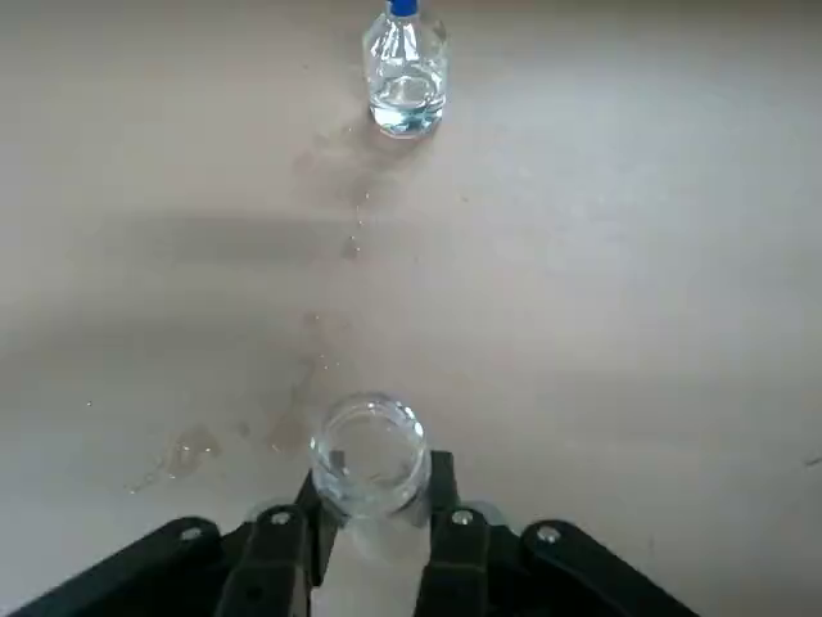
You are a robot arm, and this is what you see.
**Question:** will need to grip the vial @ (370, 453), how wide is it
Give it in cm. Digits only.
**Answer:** 3.1

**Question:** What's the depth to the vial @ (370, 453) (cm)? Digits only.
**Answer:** 12.8

